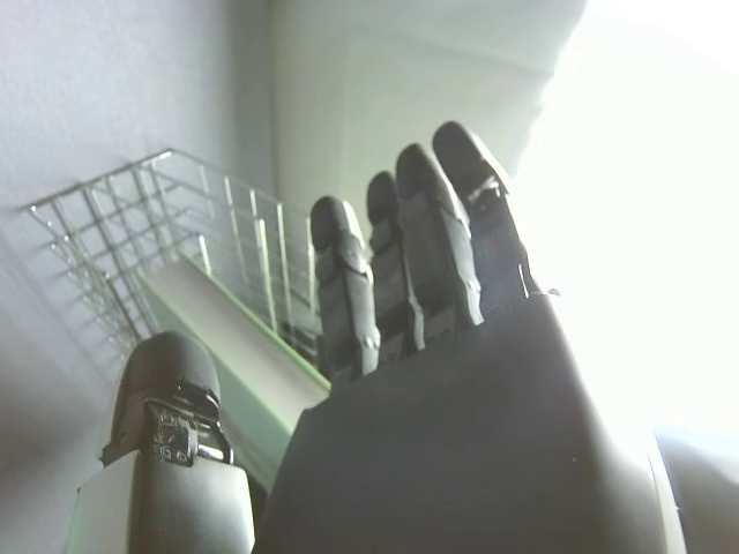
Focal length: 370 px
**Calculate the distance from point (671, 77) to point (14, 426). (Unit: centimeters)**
About 59.7 cm

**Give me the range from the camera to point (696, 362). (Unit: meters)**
About 0.463 m

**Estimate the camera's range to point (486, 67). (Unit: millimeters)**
About 326 mm

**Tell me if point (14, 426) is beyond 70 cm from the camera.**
No

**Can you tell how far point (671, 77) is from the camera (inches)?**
About 11.6 in

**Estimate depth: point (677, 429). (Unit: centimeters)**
About 55.1 cm

